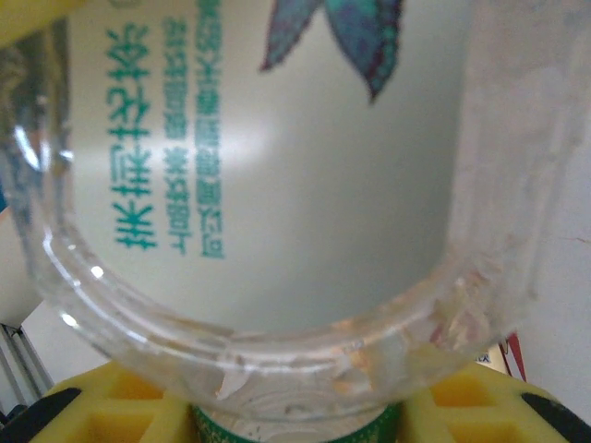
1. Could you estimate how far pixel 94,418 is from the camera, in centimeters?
5.8 cm.
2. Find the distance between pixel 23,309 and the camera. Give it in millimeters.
664 mm.
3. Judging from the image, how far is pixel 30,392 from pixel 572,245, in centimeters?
69.9 cm.
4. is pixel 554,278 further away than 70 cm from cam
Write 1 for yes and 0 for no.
0
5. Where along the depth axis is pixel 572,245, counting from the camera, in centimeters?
35.3 cm.
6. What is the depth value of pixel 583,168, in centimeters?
39.3 cm.
